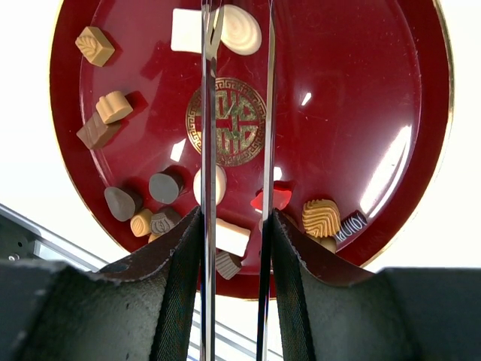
left/right distance from the fingertips to the plate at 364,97
In mm, please. -> Estimate: 88 mm to the right.
How far apart are the fingertips and the chocolate at 95,133 (mm)? -> roughly 170 mm
gripper pushed 40 mm where it points... still short of the plate? Return a boolean. -> true
